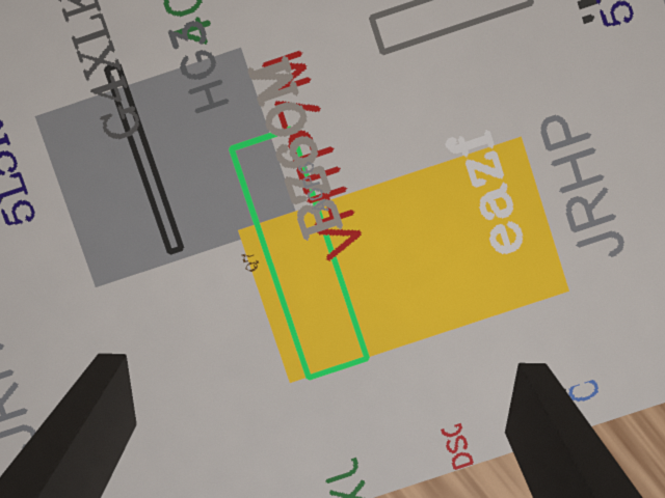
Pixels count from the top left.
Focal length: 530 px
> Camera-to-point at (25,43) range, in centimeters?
approx. 15.8 cm
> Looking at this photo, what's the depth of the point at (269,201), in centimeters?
approx. 16.2 cm
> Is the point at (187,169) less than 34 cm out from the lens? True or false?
true
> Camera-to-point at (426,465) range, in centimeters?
approx. 16.6 cm
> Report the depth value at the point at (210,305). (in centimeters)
approx. 16.3 cm
